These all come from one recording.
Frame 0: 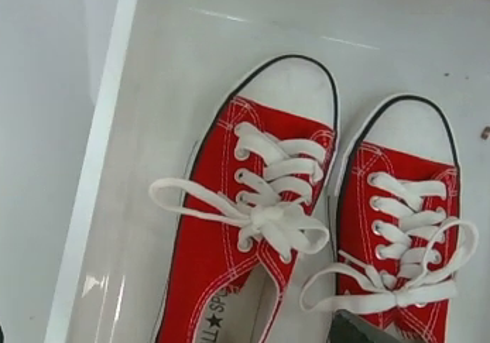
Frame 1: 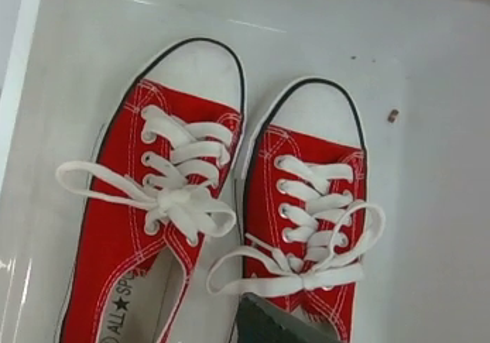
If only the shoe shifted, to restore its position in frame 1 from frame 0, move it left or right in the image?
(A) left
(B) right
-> (A)
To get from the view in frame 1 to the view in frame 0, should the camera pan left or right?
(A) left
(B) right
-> (A)
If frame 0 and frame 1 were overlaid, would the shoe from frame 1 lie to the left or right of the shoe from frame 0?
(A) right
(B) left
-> (B)
